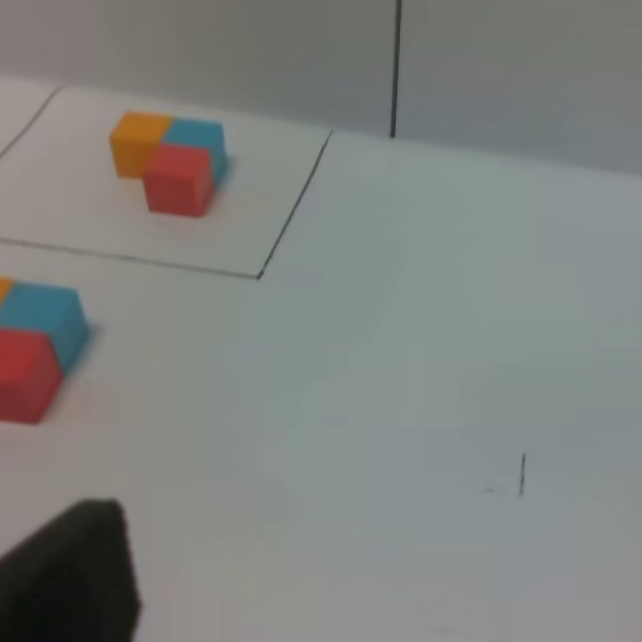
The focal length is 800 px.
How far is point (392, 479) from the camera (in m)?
0.464
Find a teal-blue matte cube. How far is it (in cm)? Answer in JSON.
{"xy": [50, 310], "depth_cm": 50.1}
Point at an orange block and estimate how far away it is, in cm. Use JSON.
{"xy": [138, 133], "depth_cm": 65.1}
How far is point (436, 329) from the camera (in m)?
0.560
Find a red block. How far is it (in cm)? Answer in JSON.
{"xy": [20, 371], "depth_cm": 46.4}
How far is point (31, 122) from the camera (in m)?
0.729
